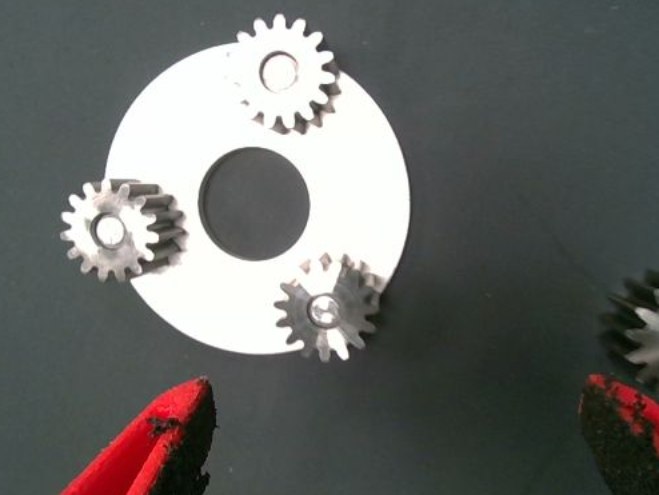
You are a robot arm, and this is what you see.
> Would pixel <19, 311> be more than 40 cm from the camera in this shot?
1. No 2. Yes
1
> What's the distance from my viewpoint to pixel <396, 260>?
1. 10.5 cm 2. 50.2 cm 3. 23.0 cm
3
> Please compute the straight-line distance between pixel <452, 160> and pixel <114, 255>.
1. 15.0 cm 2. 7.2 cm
1
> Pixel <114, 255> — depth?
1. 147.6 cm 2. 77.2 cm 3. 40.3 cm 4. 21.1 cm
4
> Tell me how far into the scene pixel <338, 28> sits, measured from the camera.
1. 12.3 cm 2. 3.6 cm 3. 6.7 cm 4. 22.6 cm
4
